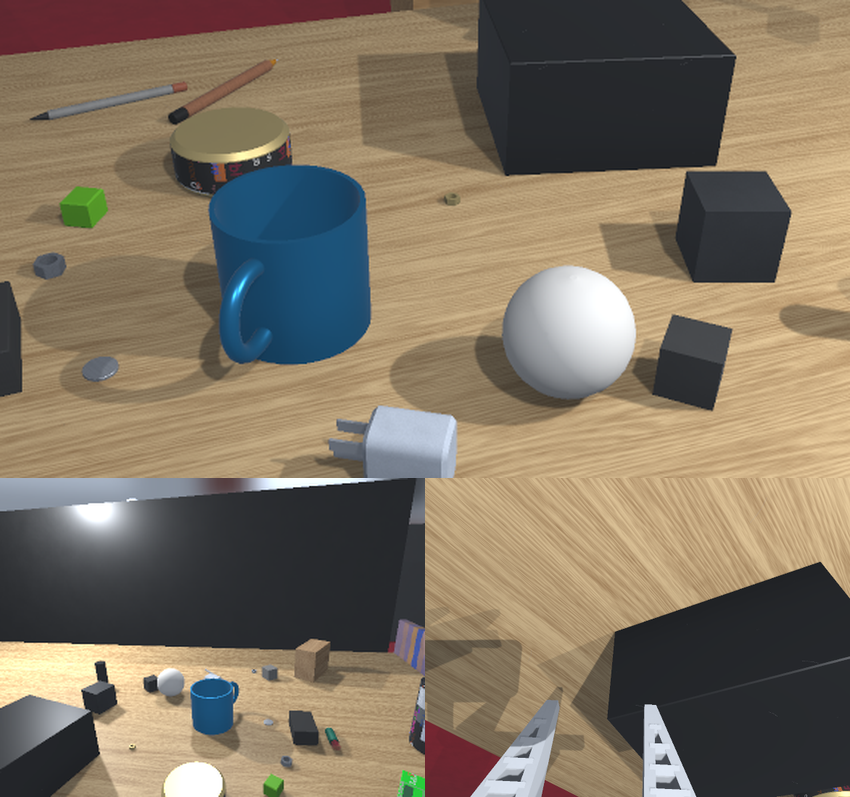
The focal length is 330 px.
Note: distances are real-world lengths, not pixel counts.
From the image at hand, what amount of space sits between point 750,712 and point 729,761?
0.196 ft

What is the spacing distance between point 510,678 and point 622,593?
0.495 feet

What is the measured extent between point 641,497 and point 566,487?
0.046 meters

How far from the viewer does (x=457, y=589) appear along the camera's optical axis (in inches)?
9.96

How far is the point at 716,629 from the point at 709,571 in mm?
44

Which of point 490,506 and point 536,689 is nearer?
point 490,506

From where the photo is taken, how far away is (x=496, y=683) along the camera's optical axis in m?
0.328

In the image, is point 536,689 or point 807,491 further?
point 536,689

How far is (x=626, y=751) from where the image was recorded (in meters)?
0.410

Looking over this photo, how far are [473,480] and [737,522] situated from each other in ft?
0.545

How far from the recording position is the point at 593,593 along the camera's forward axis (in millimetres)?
254

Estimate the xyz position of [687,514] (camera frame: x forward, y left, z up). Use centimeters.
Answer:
(21.3, -3.2, 7.9)

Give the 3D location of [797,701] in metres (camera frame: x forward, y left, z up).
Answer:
(0.200, -0.095, -0.038)

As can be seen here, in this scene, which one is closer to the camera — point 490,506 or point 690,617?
point 490,506

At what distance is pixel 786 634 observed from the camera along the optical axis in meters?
0.203

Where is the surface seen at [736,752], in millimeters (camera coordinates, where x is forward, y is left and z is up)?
(240, -70, -82)

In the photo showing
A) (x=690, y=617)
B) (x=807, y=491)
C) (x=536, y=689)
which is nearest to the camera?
(x=807, y=491)

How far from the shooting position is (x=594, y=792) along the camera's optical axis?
1.607 feet

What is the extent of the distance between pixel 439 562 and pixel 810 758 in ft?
0.990

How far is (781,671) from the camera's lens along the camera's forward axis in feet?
0.611

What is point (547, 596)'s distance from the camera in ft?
0.841

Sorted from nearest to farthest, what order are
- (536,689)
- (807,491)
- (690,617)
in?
(807,491) < (690,617) < (536,689)

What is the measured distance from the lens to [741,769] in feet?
0.845
